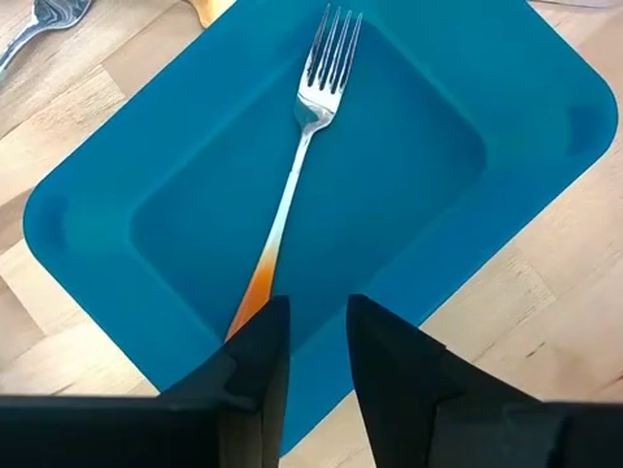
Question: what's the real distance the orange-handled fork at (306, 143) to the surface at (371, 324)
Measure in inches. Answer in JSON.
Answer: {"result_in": 5.4}

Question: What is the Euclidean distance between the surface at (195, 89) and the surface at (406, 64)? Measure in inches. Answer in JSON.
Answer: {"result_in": 4.2}

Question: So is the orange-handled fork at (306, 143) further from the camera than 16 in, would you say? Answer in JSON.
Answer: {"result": false}

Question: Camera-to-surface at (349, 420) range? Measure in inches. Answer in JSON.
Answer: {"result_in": 8.3}

